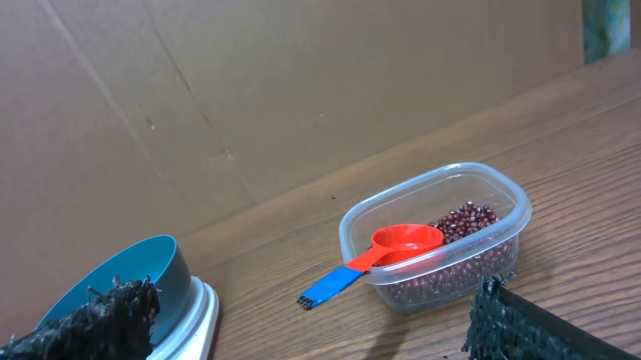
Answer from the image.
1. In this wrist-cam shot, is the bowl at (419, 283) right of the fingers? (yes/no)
Yes
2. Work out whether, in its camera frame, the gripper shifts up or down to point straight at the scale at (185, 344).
Down
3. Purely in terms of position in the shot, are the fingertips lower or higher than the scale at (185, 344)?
Higher
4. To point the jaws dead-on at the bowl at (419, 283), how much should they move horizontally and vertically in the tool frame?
8.0 cm to the right and 11.2 cm down
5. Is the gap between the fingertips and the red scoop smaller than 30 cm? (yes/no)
Yes
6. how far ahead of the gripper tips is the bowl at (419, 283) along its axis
12.9 cm
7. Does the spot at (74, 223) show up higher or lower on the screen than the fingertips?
Higher
